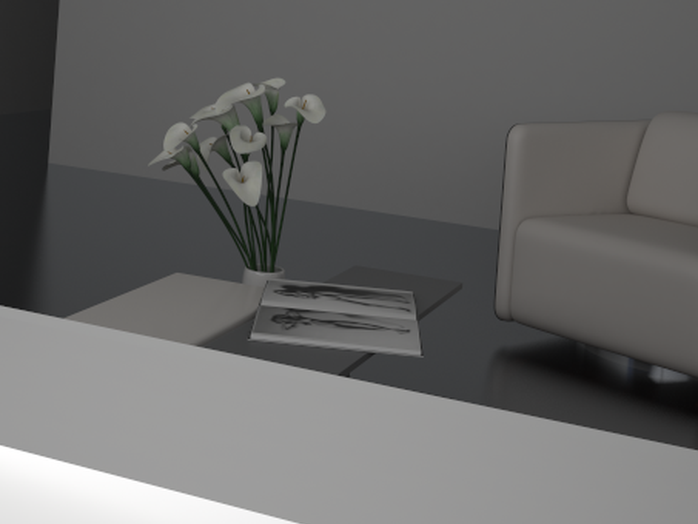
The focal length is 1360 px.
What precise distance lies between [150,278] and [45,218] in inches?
41.8

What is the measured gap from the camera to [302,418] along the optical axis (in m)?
0.43

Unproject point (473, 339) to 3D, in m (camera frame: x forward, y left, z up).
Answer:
(4.31, -0.37, -0.23)

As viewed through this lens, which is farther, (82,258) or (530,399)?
(82,258)

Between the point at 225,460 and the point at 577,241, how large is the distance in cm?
377

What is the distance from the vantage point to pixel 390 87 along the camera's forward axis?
6294mm

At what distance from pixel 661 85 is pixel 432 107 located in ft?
3.34

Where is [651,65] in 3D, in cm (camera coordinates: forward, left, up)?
(587, -129, 84)

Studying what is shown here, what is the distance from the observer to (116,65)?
6.79 metres

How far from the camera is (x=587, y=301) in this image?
13.4 feet

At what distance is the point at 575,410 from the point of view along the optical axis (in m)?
3.70

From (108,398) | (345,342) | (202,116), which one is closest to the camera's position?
(108,398)

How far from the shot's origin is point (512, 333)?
442 centimetres

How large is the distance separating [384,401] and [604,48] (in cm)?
566

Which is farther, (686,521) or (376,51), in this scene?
(376,51)

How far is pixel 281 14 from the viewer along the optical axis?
6426mm

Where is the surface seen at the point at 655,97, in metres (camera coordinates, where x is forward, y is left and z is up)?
(5.89, -1.30, 0.70)

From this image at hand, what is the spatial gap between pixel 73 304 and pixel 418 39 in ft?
8.35

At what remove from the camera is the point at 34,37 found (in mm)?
9127

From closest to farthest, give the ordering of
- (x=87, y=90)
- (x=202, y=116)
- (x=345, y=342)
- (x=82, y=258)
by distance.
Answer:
(x=345, y=342), (x=202, y=116), (x=82, y=258), (x=87, y=90)

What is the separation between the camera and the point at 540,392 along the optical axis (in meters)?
3.83

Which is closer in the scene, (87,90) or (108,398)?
(108,398)

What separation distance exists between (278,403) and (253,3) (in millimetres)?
6174
